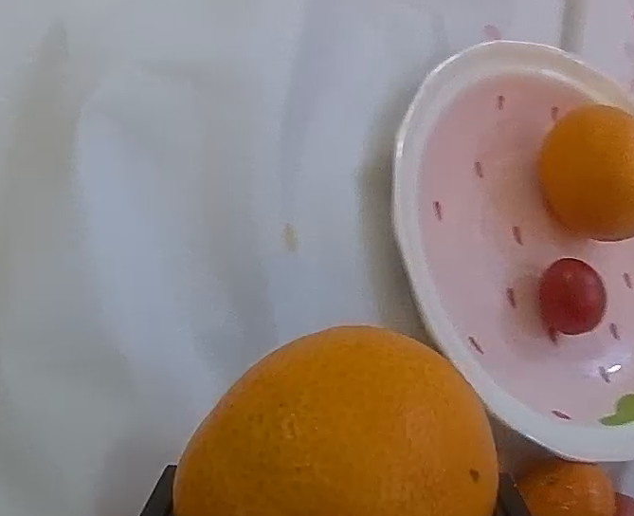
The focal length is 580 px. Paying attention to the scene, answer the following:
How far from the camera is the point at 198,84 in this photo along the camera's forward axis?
7.70 inches

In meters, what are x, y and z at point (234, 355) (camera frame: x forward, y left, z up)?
(0.182, 0.026, -0.030)

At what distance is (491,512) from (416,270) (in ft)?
0.398

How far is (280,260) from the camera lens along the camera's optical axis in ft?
0.637

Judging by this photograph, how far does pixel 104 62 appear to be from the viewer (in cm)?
19.7

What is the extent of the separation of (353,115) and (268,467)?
17.3 cm

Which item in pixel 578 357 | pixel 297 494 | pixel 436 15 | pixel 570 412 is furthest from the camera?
pixel 436 15

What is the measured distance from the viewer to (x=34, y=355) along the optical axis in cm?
16.2

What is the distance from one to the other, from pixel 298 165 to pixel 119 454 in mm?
114

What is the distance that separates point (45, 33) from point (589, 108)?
0.776 ft

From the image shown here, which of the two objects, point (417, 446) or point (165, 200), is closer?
point (417, 446)

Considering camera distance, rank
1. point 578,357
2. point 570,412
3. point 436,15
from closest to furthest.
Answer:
point 570,412, point 578,357, point 436,15

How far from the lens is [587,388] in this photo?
0.779 feet

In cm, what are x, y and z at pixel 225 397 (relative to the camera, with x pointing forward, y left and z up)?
(9.5, 1.6, -2.3)

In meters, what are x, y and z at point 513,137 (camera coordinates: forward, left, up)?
(0.267, -0.093, 0.060)

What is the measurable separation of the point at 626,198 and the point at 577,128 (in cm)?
3.7

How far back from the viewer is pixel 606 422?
8.76 inches

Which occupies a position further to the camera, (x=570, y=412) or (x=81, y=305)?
(x=570, y=412)

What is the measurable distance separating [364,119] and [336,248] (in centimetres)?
5.8

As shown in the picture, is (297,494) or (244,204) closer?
(297,494)

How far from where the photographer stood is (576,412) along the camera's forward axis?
0.225 meters

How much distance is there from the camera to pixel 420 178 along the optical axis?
0.227m

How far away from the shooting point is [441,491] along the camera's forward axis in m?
0.081
